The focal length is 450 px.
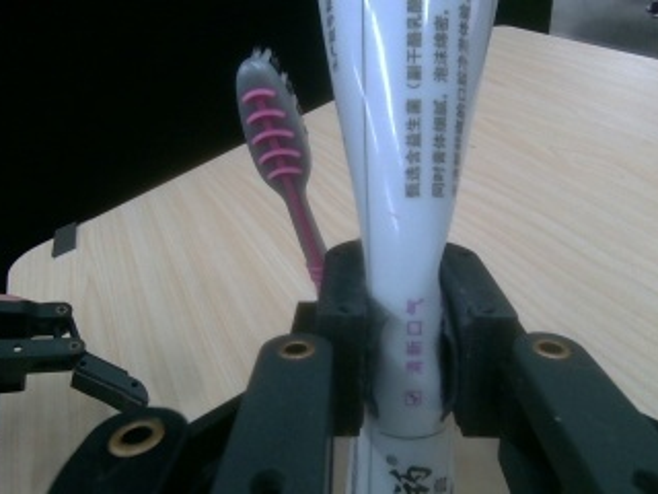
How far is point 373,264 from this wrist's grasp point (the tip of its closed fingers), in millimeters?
29

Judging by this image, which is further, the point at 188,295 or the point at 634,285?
the point at 188,295

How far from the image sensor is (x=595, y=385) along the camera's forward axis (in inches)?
2.32

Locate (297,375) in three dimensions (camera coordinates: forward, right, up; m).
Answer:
(0.064, -0.004, -0.018)

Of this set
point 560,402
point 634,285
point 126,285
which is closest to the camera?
point 560,402

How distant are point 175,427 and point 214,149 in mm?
562

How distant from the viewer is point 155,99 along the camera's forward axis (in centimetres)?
53.0

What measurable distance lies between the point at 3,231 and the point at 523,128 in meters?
0.594

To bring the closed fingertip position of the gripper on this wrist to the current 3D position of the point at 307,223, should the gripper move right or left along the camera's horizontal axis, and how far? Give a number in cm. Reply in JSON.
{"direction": "left", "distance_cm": 2.0}

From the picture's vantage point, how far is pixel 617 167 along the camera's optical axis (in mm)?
308

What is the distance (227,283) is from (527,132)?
0.888 ft

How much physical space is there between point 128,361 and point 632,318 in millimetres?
303

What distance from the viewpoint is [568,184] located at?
12.16 inches

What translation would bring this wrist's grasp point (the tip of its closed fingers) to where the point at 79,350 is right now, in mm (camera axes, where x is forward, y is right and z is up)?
(119, -140, -46)

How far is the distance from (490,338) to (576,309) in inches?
7.91

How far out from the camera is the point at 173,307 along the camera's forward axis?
12.78 inches

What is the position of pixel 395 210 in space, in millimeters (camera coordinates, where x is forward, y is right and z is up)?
(80, 12, 7)

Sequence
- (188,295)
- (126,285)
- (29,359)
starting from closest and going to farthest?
(29,359), (188,295), (126,285)

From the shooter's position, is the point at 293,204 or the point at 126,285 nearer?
the point at 293,204

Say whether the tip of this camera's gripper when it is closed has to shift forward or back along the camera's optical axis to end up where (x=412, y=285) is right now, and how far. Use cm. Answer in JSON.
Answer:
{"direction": "back", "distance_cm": 3.0}

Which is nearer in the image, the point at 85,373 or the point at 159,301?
the point at 85,373

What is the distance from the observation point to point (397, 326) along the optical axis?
82 mm

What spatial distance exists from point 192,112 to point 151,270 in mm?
266

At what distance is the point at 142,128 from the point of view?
0.544m

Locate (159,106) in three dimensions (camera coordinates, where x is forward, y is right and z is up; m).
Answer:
(0.536, -0.198, 0.166)

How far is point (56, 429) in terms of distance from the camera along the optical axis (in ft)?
0.908

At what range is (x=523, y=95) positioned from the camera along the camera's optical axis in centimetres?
40.6
